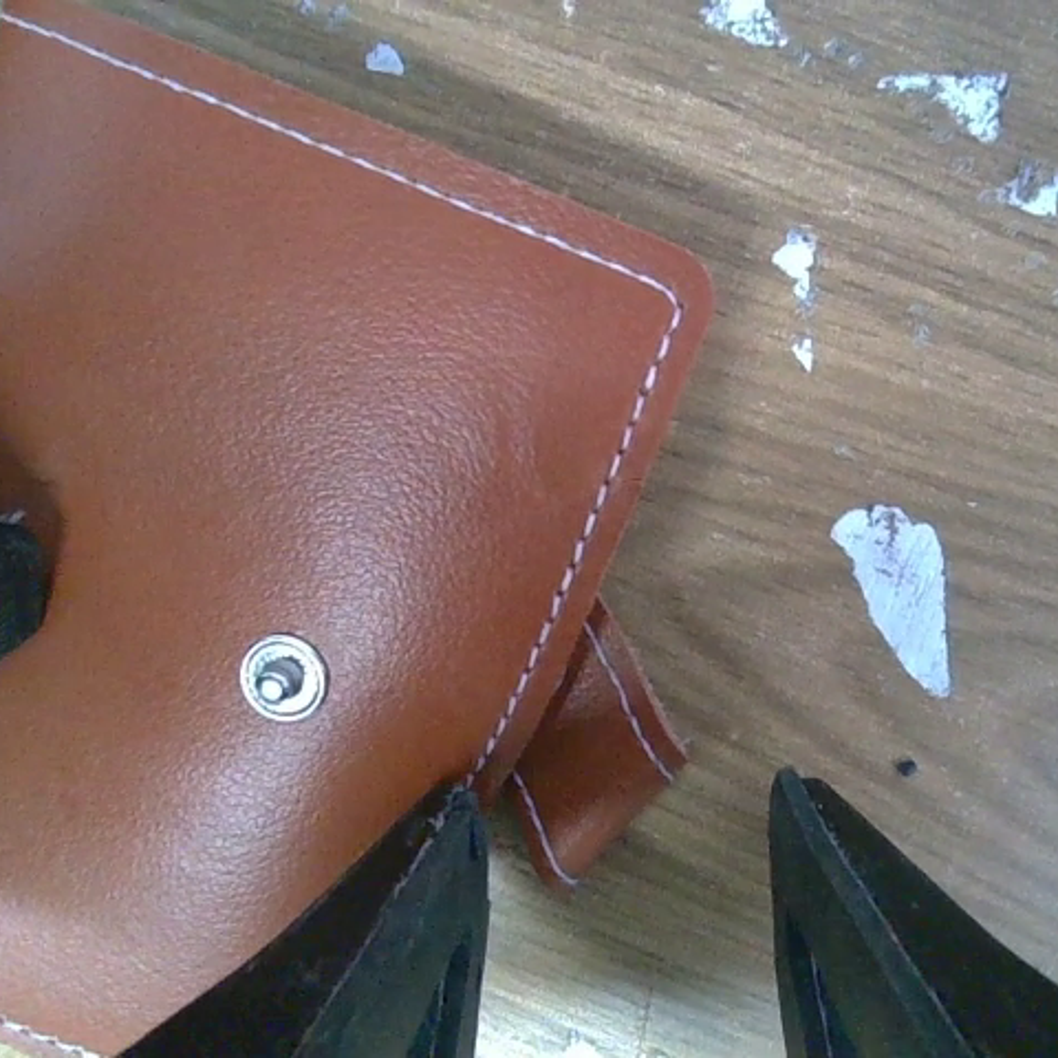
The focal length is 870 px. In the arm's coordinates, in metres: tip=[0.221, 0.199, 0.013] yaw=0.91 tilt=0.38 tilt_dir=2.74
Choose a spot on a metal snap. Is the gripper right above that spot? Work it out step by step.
Metal snap: at (283, 671)
Going straight down, the gripper lands at: (627, 828)
Offset right in the picture ≈ -0.034 m
Offset up in the picture ≈ 0.021 m
Picture right, in the arm's axes = (cos(yaw), sin(yaw)) = (cos(0.91), sin(0.91)) = (0.614, 0.790)
Picture up, in the arm's axes = (-sin(yaw), cos(yaw)) = (-0.790, 0.614)
Move = offset right · picture right + offset up · picture up = -0.034 · (0.614, 0.790) + 0.021 · (-0.790, 0.614) = (-0.037, -0.014) m
New position = tip + move = (0.221, 0.199) + (-0.037, -0.014) = (0.184, 0.185) m
Length of the move = √((-0.037)² + (-0.014)²) = 0.040 m
Lined up (within 0.02 m)? 0.040 ≥ 0.02, so no
